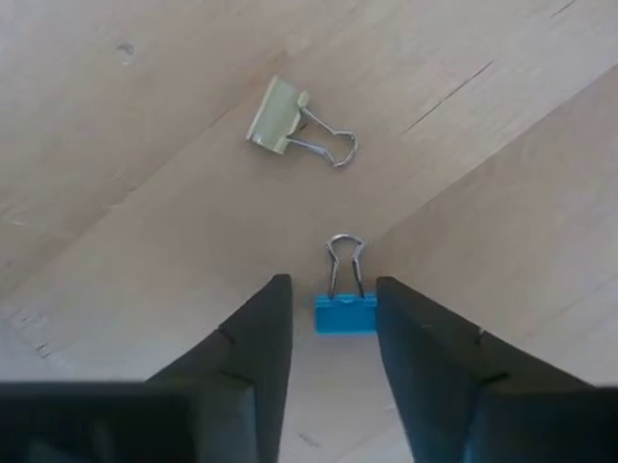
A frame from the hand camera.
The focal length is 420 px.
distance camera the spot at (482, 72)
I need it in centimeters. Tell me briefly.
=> Around 9 cm.
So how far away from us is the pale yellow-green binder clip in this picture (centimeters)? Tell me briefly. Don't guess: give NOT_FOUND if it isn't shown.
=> It's roughly 8 cm from the lens.
